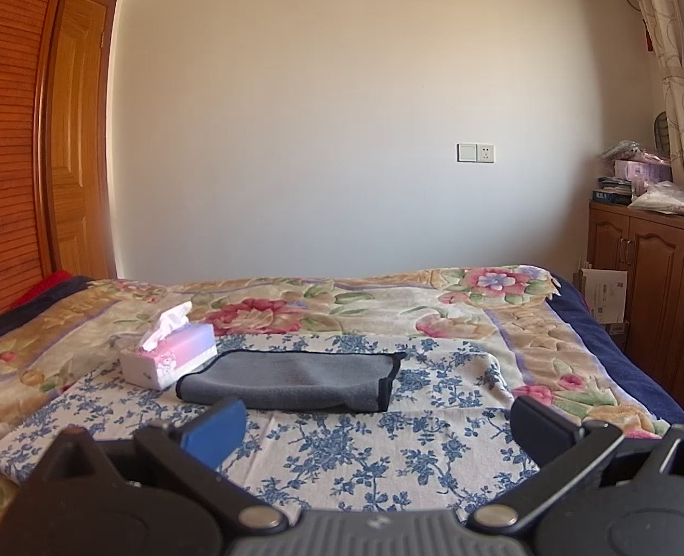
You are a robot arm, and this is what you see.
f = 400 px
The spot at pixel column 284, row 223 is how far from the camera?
74 inches
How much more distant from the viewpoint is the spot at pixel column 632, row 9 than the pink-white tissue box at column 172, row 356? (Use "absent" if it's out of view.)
30 inches
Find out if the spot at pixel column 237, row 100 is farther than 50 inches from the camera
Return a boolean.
true
